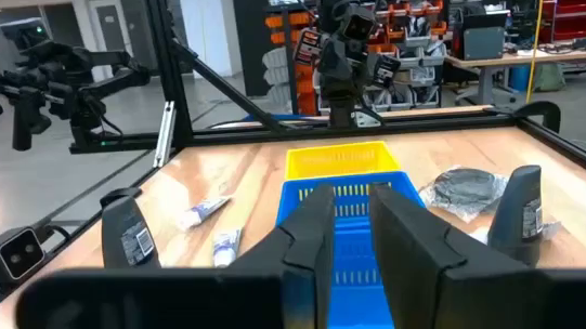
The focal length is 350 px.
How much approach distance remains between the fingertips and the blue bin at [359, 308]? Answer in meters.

0.135

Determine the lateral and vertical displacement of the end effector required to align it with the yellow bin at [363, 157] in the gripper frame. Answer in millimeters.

right: 63, then down: 167

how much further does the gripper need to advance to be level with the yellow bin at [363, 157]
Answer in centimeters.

40.3

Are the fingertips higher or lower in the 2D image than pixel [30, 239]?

higher

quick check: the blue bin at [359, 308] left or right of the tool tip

right

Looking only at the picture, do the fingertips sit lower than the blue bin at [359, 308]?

no

